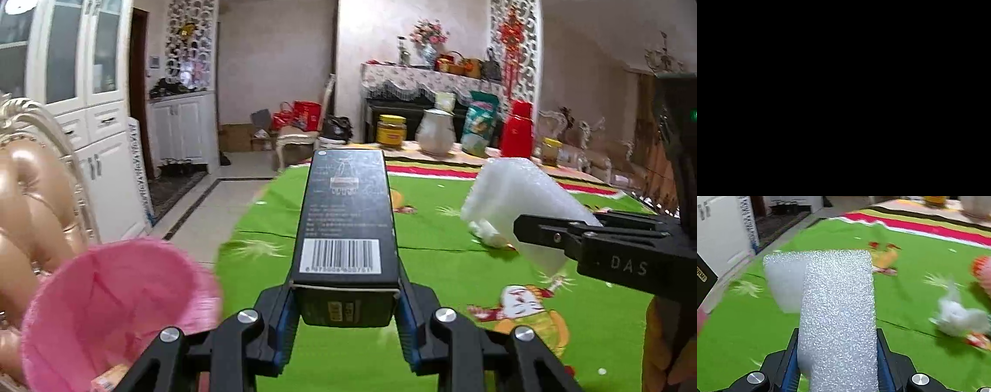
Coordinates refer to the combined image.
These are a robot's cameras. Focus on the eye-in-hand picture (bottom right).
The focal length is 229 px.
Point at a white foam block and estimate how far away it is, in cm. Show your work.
Location: (837, 328)
Endpoints: (798, 338), (877, 337)
Size in pixels = √((877 - 798)² + (338 - 337)²) = 79 px
True size ≈ 3.2 cm
Distance = focal length × true size / size in pixels = 229 × 3.2 / 79 = 9.3 cm
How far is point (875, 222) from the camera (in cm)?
57.2
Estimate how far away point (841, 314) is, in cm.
9.6
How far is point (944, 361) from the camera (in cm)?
22.6
